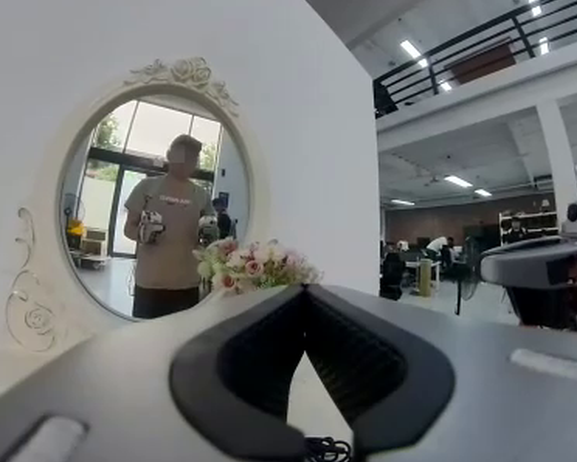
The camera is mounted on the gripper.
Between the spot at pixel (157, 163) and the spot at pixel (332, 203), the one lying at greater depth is the spot at pixel (332, 203).
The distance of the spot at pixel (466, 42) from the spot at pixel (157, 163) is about 3.47 m.
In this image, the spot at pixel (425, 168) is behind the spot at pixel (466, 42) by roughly 1.71 m.
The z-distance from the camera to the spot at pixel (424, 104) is 2.14 m.
